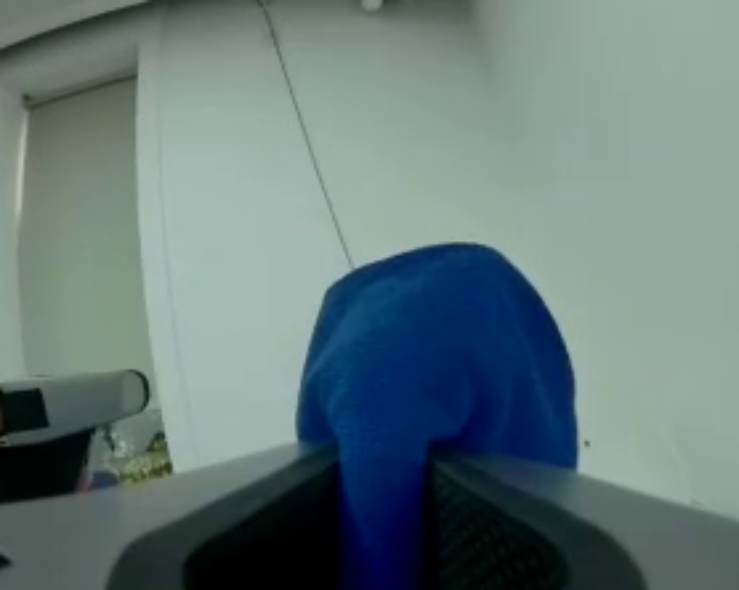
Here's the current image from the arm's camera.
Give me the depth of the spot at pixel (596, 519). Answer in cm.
6.2 centimeters
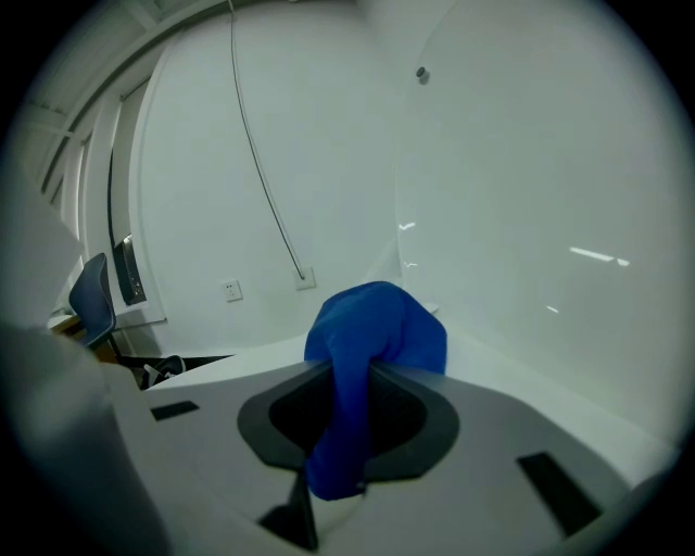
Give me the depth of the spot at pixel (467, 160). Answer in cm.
11.1 centimeters
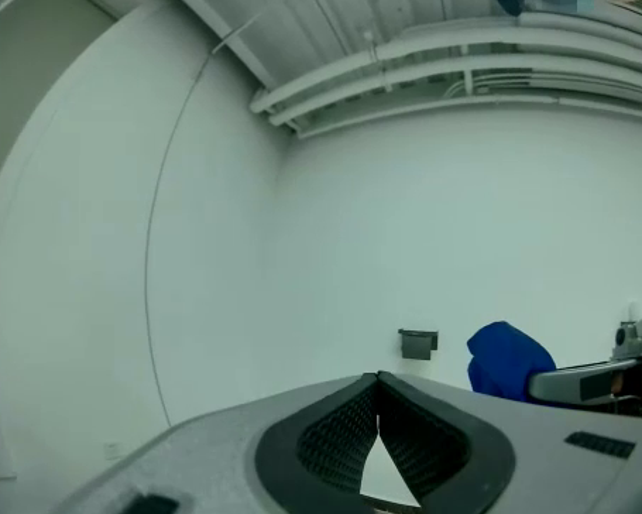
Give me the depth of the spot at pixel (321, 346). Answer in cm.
118.6 centimeters
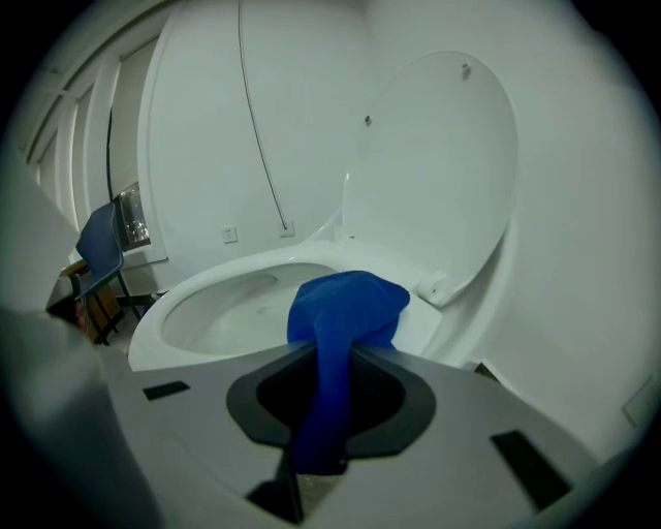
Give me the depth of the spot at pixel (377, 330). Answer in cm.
11.0 centimeters
